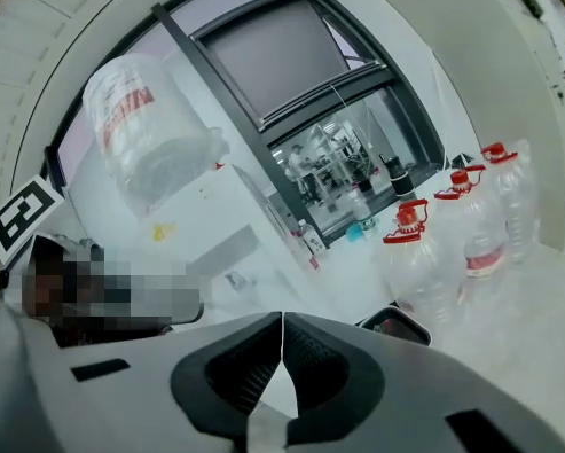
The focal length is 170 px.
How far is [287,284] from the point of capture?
29.0 centimetres

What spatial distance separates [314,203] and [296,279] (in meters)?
0.856

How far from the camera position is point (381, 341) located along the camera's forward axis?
2.56 inches

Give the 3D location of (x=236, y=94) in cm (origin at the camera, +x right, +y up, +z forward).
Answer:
(-24.8, 70.9, 78.6)

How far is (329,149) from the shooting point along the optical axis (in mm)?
1043

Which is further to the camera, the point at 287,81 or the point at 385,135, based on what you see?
the point at 385,135

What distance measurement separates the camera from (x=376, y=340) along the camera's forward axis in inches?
2.62

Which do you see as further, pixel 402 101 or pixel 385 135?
pixel 385 135

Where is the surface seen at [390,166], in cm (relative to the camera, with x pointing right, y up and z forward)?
(49.3, 27.7, 69.3)

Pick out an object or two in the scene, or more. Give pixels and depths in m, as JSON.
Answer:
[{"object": "dispenser", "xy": [210, 244], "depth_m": 0.257}]

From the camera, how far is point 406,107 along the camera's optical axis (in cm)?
78.3

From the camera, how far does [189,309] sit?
0.356 ft

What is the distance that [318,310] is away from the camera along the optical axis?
28.8cm

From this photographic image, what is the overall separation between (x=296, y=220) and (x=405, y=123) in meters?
0.963

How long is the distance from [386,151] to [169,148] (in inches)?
54.54

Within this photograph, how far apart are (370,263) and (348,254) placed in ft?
0.377

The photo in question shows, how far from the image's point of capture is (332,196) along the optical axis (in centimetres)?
110.3

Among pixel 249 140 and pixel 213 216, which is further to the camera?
pixel 249 140
